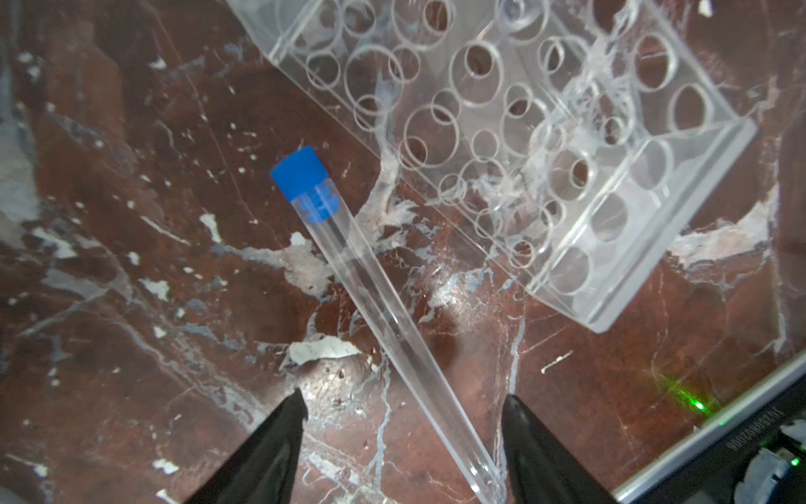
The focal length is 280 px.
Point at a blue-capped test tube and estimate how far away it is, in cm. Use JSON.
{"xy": [300, 177], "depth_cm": 9.1}
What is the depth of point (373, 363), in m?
0.117
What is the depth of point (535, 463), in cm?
7.0
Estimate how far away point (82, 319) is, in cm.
9.8
